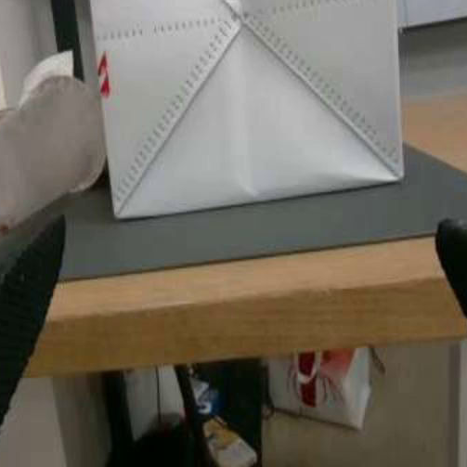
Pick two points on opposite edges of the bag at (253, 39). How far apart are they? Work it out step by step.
True span: about 19.5 cm
Edges: (95, 45), (396, 34)
Span in the image = sqrt((396 - 95)^2 + (45 - 34)^2) = 301 px
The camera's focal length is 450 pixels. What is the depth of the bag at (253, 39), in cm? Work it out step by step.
Depth = focal length * true span / span in the image = 450 * 19.5 / 301 = 29.2 cm
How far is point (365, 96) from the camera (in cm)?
29.2
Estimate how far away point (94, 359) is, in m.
0.20
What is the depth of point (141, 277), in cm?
22.6
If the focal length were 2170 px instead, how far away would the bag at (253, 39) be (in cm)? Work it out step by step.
Depth = focal length * true span / span in the image = 2170 * 19.5 / 301 = 140.6 cm
